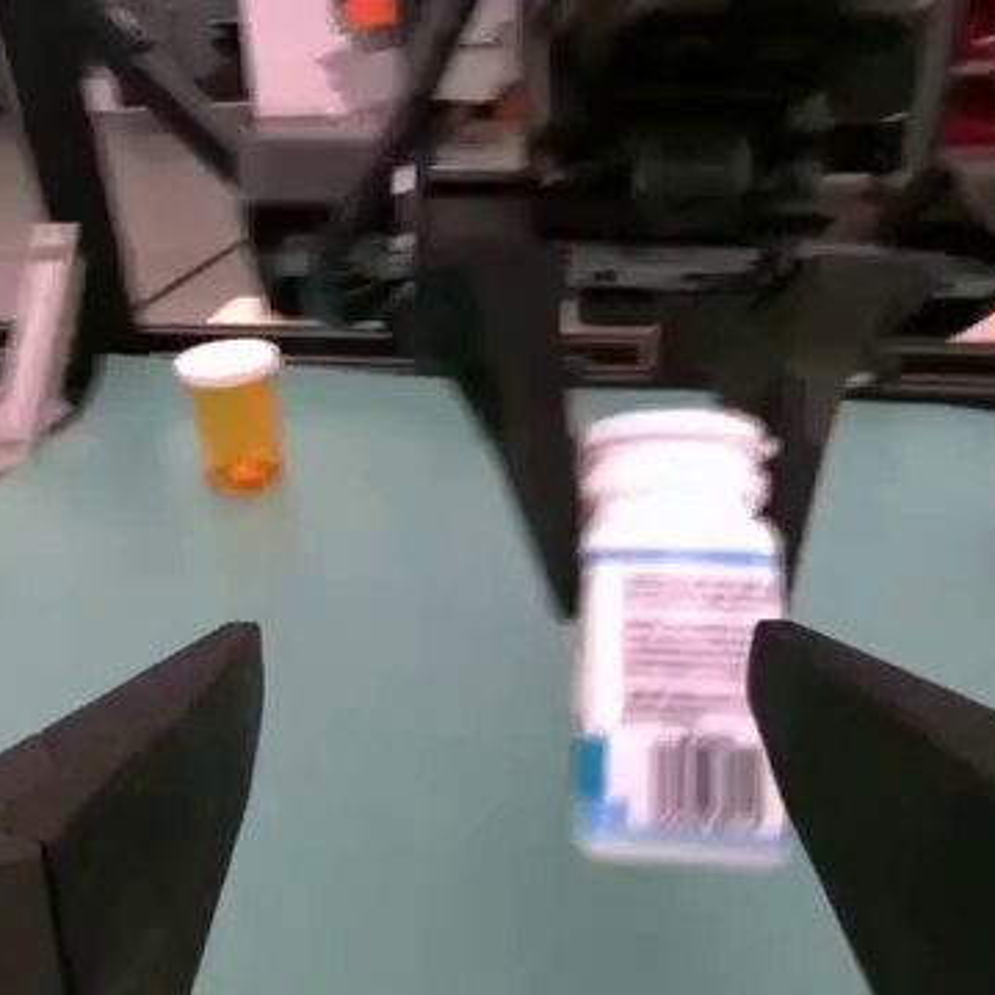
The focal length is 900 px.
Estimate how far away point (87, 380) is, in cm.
55.0
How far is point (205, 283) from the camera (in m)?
3.461
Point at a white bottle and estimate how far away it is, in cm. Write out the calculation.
Pixel: (681, 551)
Edge pixels: (681, 454), (681, 860)
Size in pixels = 860 - 454 = 406 px
Real size ≈ 7.5 cm
Distance from the camera = focal length · real size / size in pixels = 900 · 7.5 / 406 = 16.6 cm
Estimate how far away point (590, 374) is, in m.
0.503
